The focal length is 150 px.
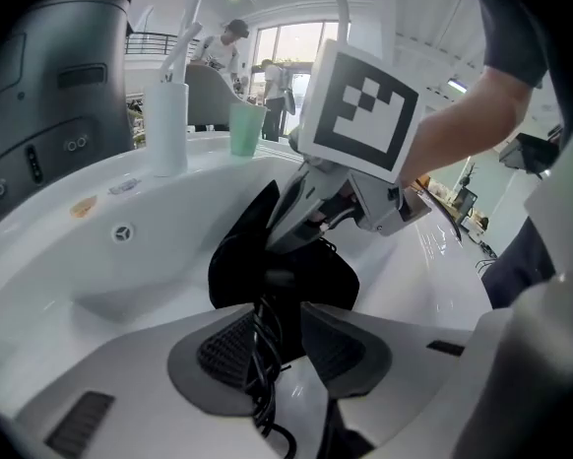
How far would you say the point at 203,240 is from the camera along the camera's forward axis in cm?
21.9

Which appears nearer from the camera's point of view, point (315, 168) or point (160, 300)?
point (315, 168)

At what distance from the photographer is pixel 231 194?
24.5 centimetres

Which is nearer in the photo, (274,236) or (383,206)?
(383,206)

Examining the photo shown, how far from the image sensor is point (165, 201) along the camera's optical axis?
14.9cm

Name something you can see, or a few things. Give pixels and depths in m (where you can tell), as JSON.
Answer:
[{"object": "black cord", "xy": [263, 371]}, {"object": "bag", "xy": [282, 274], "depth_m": 0.172}, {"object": "dark grey machine", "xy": [52, 85]}]

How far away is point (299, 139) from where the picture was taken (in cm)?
7.4

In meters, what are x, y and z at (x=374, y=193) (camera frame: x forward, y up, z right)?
(0.090, 0.024, 0.058)

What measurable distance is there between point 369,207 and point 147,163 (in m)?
0.280

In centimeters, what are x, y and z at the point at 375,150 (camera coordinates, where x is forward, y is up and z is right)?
(7.1, 4.4, 5.0)

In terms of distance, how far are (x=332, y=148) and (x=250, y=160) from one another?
0.737 ft

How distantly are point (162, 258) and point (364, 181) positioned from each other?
0.239 m

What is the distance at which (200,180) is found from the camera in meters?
0.184

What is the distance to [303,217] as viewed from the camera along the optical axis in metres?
0.119

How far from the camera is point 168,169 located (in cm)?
14.9

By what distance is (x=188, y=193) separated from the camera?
0.569ft

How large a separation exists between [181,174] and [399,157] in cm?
22.5

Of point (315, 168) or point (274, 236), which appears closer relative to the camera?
point (315, 168)
